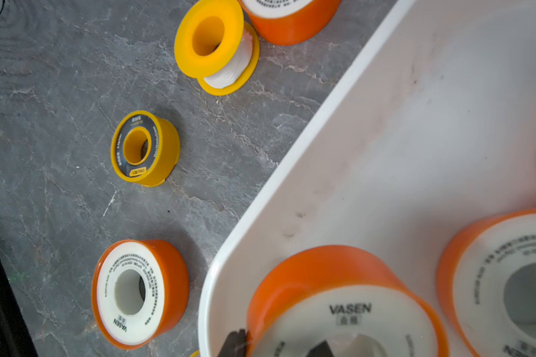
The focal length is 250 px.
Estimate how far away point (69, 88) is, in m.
0.26
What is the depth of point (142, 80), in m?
0.23
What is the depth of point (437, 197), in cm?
13.4
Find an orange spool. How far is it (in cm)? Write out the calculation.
Position in the image: (290, 13)
Endpoints: (247, 12), (335, 12)
Size in pixels = 335 - 247 = 88 px
Physical size ≈ 5.8 cm
Depth = focal length * physical size / size in pixels = 250 * 5.8 / 88 = 16.5 cm
